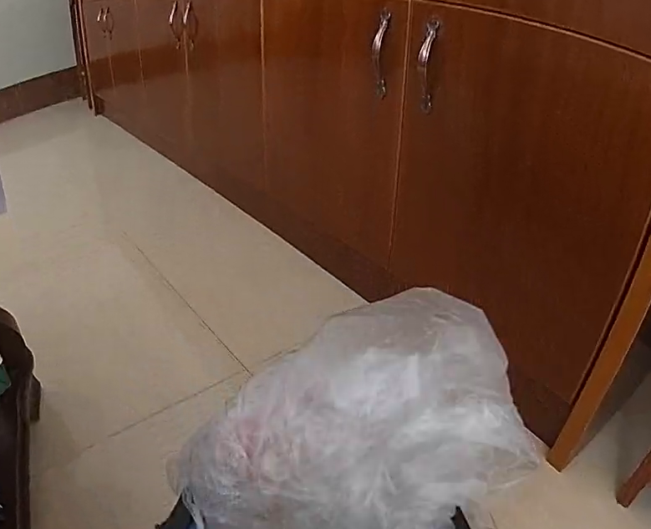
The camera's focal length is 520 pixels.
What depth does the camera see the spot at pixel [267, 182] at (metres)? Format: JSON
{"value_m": 1.109}
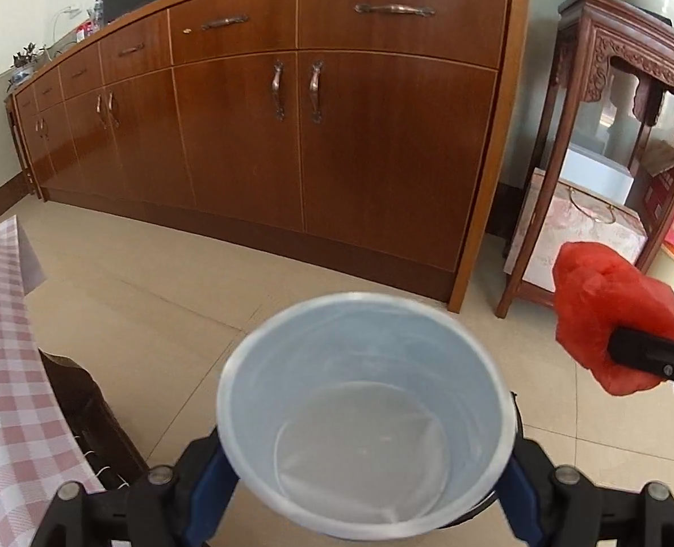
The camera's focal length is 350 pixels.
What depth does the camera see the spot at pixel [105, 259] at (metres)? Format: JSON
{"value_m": 1.019}
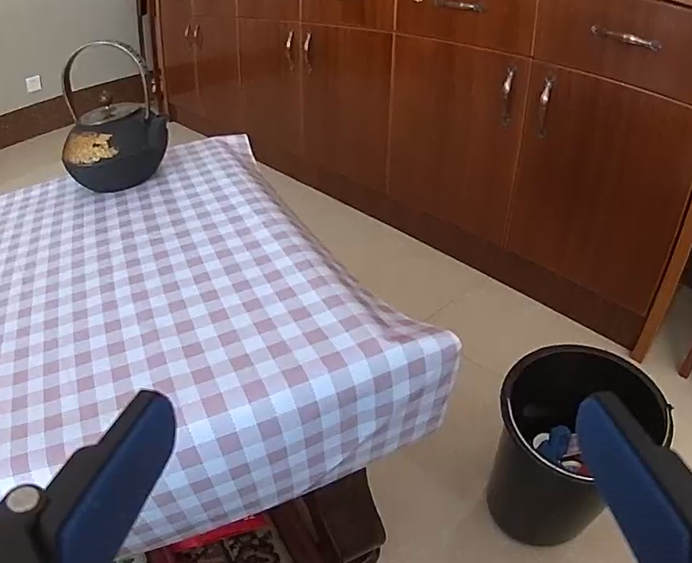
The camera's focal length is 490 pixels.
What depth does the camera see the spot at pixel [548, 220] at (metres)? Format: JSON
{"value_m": 0.985}
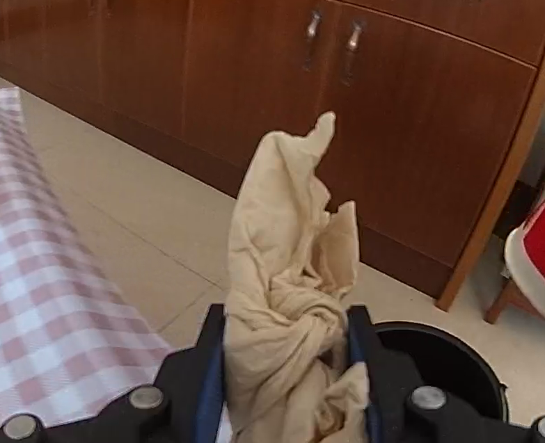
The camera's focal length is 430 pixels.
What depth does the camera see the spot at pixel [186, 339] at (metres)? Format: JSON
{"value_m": 0.753}
